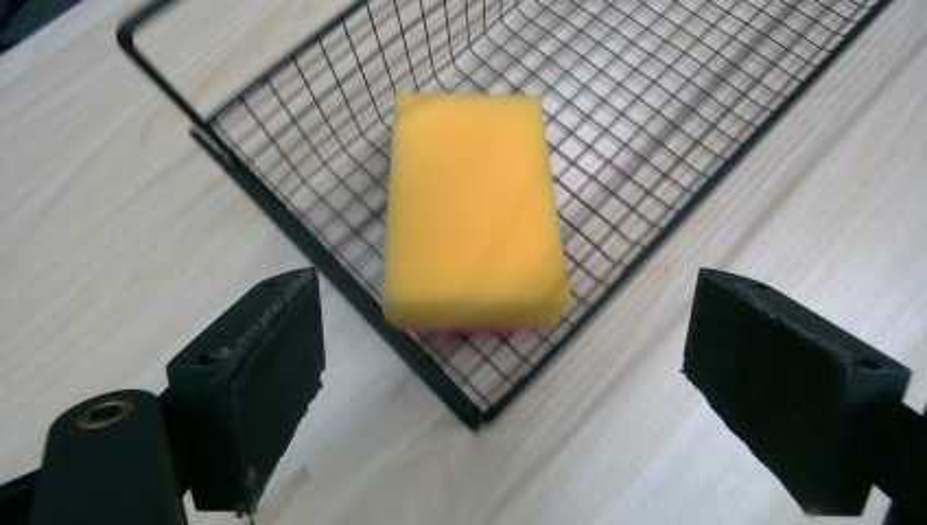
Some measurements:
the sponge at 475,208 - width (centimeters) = 7
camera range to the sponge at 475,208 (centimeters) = 19
